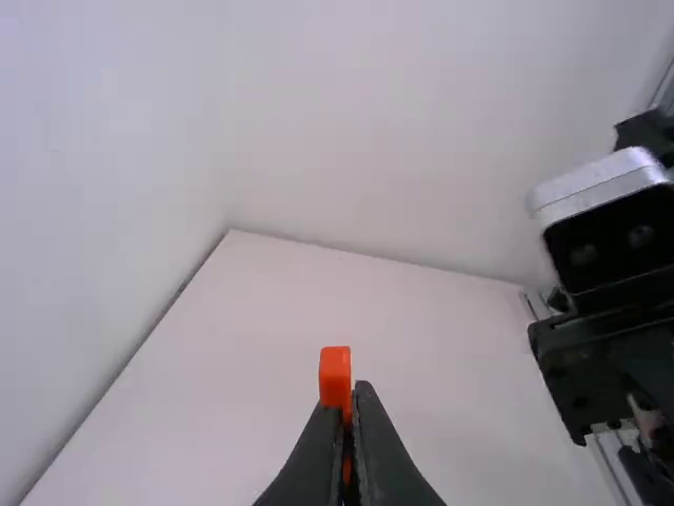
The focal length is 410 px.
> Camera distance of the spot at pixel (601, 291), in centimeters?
14.9 cm
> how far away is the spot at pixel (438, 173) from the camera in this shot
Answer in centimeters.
86.4 cm
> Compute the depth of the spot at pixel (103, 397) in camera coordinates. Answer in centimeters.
52.9 cm
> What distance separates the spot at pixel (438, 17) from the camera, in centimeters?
72.3 cm
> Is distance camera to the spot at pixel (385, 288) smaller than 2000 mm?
yep
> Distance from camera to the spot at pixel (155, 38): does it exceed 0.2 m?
yep
